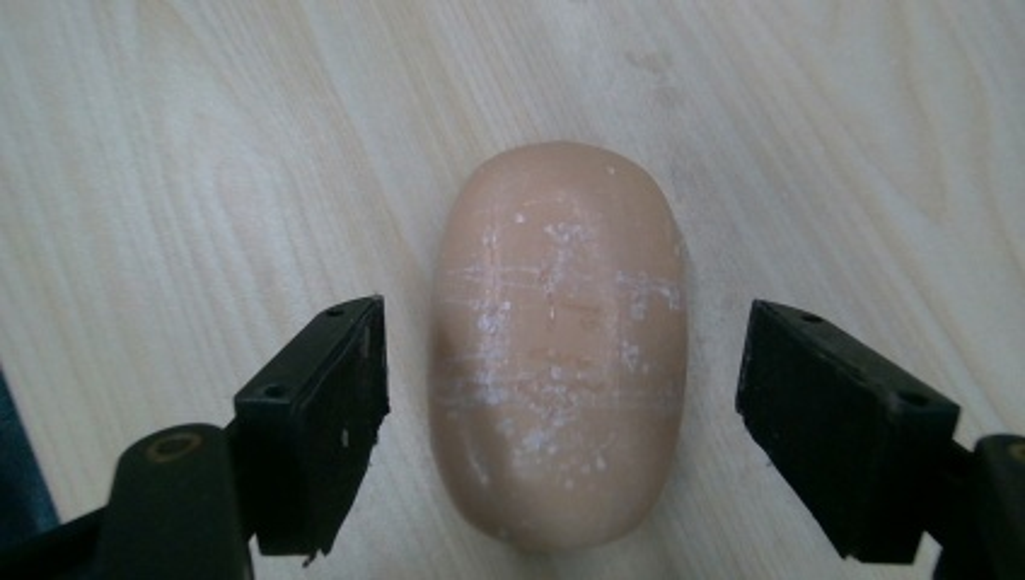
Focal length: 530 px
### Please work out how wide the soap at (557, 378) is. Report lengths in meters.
It's about 0.058 m across.

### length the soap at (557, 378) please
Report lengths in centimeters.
Roughly 9.3 cm at its longest.

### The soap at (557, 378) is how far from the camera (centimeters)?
Close to 11.2 cm.

